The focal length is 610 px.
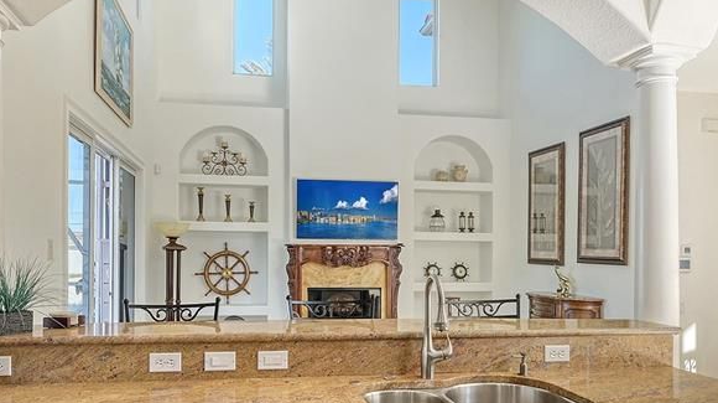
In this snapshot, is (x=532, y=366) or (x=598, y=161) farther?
(x=598, y=161)

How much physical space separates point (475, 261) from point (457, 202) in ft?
2.42

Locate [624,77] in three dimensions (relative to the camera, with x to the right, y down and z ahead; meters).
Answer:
(2.10, -0.97, 5.07)

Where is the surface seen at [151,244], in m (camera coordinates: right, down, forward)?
(-2.25, 0.48, 6.54)

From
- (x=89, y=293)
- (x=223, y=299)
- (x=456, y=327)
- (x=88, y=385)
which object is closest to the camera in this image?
(x=88, y=385)

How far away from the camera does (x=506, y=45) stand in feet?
24.6

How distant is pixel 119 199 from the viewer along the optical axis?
520cm

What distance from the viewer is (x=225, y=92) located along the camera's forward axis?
7.05 meters

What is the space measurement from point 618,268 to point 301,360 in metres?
3.55

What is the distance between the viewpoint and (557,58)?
6.26 metres

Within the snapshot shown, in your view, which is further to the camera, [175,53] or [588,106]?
[175,53]

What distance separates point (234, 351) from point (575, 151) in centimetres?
443

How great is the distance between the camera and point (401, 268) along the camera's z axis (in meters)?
7.01

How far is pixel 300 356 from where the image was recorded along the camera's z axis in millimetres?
2361

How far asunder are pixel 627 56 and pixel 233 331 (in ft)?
7.47

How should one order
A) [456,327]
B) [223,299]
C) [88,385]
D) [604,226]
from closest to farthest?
[88,385] < [456,327] < [604,226] < [223,299]

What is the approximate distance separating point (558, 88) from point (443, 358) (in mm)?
4466

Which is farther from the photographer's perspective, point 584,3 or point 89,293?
point 89,293

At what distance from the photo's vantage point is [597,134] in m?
5.44

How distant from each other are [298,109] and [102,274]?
3.14 metres

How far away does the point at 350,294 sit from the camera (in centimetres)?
688

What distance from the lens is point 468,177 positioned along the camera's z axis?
7.47 m

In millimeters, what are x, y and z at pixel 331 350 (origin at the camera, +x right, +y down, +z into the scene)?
(-112, 591, 2386)
